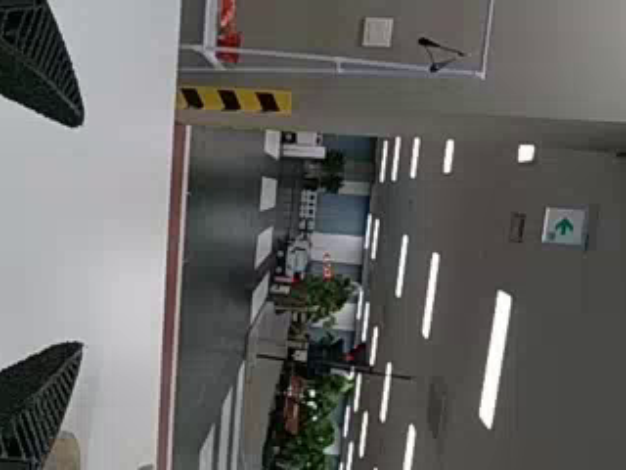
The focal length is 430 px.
Determine whether the green-and-white sign at x=564, y=228 is narrower than 50 centimetres.
yes
I'd like the distance from the camera to the green-and-white sign at x=564, y=228. Round it. Don't use digits.
two hundred sixty-seven centimetres
